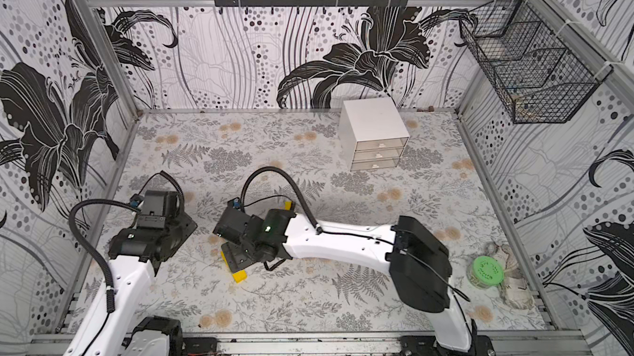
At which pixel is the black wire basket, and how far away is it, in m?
(538, 62), 0.904 m
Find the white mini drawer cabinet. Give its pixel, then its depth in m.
(374, 135), 0.978 m
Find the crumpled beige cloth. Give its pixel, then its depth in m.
(516, 289), 0.808 m
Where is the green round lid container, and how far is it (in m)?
(484, 271), 0.821 m
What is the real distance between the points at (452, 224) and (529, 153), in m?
0.285
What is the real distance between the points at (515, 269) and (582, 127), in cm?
36.6
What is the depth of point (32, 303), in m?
0.786
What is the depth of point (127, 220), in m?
0.969
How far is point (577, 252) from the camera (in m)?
0.794
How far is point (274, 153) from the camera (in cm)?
112.2
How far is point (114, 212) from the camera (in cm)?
98.7
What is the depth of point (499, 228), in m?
0.950
